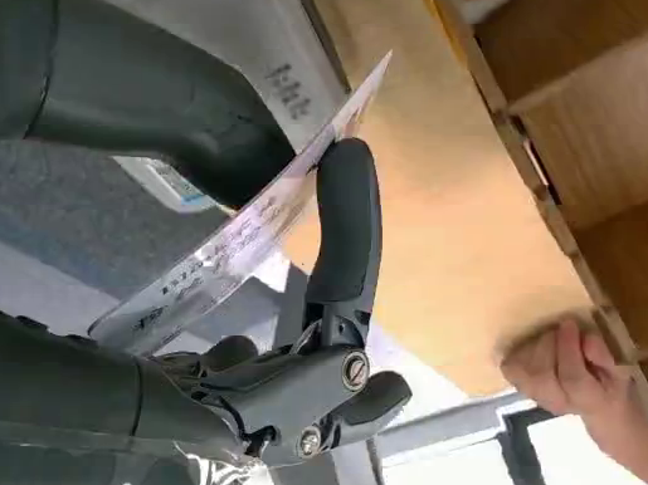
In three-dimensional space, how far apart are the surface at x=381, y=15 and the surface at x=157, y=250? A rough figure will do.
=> The distance is about 142 centimeters.
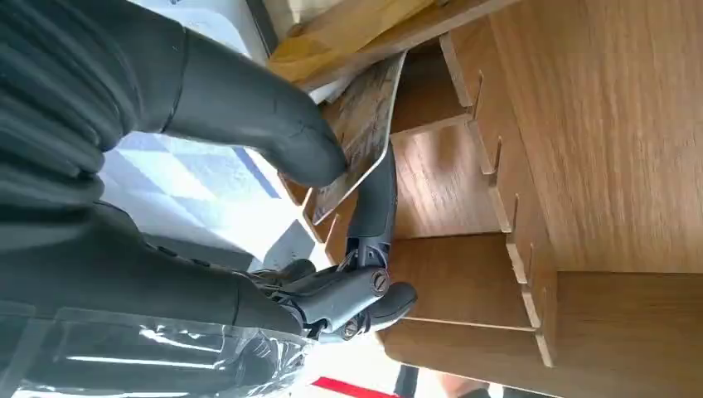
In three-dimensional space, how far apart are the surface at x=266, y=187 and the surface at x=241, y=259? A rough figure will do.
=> The distance is about 147 centimeters.
